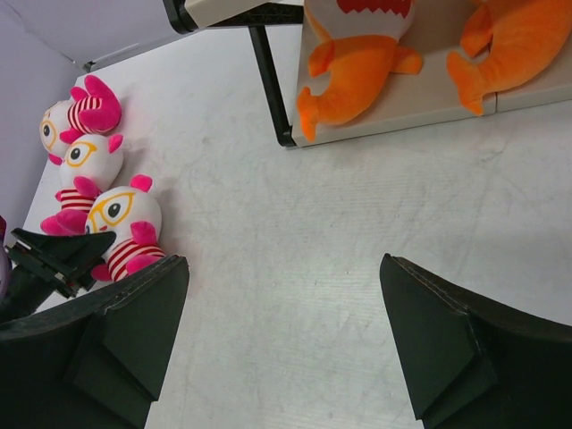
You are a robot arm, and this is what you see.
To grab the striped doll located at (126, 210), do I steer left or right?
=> left
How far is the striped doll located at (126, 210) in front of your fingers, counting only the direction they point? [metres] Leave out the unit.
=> 0.244
